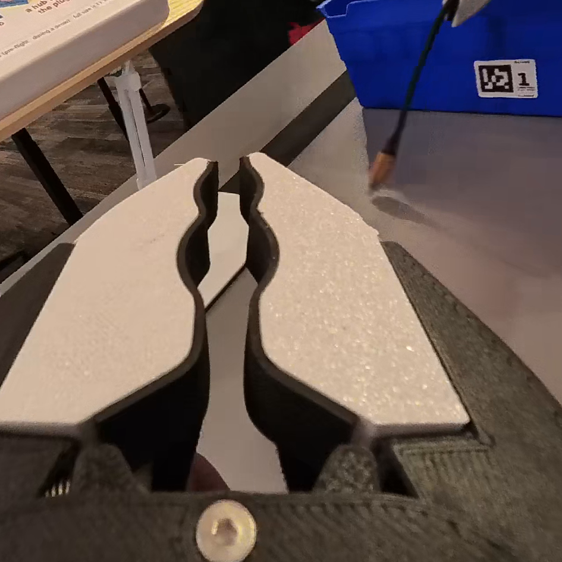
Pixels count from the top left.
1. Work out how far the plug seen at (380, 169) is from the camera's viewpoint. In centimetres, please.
The plug seen at (380, 169) sits about 35.5 centimetres away.
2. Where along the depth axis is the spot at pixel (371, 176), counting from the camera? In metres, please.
Looks like 0.357 metres.
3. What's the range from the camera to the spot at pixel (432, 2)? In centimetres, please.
31.5 centimetres from the camera.
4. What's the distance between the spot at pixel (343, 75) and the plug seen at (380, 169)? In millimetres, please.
It comes to 219 millimetres.
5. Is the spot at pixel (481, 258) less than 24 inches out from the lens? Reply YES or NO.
YES
